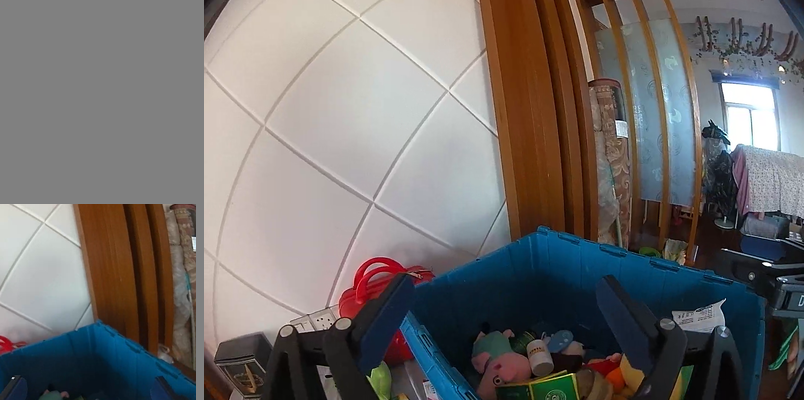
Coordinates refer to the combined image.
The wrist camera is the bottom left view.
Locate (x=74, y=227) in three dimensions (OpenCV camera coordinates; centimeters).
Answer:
(-10.7, -36.7, 77.9)

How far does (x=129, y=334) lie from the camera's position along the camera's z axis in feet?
2.806

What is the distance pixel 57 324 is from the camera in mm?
820

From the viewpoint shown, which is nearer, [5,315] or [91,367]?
[91,367]

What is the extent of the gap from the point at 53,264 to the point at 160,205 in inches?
25.91

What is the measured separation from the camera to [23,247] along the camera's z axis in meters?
0.689

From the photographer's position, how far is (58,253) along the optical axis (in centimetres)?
76.8

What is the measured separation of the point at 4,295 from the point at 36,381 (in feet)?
1.328

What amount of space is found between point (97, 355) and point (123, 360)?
0.557 feet

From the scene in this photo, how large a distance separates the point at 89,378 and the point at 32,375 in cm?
22.1

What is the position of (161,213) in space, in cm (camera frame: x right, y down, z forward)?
(34.2, -49.3, 80.0)

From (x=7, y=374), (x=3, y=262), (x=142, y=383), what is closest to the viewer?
(x=142, y=383)

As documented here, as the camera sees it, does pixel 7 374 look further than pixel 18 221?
No

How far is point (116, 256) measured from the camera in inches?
29.24

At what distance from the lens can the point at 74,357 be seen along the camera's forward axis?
57.0cm

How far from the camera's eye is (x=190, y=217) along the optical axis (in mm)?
888

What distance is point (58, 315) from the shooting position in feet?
2.673
